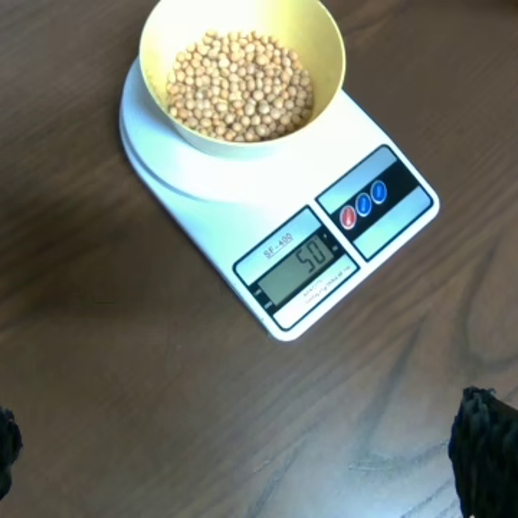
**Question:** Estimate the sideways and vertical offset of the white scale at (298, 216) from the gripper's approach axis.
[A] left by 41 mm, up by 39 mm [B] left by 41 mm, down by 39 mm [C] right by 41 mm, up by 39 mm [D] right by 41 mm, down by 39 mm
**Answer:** D

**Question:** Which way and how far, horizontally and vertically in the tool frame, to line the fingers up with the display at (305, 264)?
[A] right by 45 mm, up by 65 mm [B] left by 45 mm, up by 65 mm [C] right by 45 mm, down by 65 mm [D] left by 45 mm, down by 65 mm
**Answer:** C

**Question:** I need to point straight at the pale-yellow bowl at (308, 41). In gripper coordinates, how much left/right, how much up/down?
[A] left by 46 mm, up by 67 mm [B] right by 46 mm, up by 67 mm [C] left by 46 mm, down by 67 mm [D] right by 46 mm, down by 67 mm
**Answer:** B

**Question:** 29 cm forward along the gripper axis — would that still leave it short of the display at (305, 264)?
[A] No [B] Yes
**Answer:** A

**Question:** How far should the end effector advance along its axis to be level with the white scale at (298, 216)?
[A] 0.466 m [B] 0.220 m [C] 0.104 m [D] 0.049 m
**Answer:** B

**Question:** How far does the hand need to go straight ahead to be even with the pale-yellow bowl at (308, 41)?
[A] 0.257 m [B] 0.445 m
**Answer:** A

